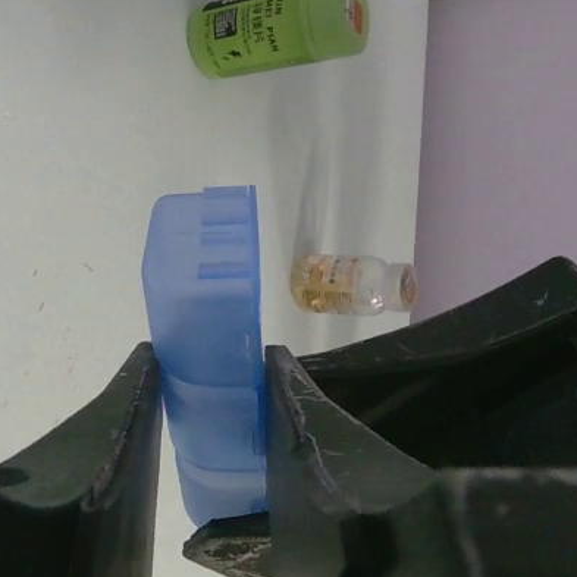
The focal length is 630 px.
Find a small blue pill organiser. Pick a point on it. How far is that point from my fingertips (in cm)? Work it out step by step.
Where the fingertips would meet: at (218, 360), depth ≈ 14.9 cm
Small blue pill organiser: at (200, 256), depth ≈ 11.7 cm
Ahead = object depth − fingertip depth = 11.7 − 14.9 = -3.2 cm
Right of the fingertips ≈ -0.3 cm
Down from the fingertips ≈ -2.3 cm
Distance = √(ahead² + right² + down²) = √((-3.2)² + (-0.3)² + (-2.3)²) = 4.0 cm
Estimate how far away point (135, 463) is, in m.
0.082
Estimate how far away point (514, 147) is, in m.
0.822
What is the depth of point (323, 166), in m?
0.584
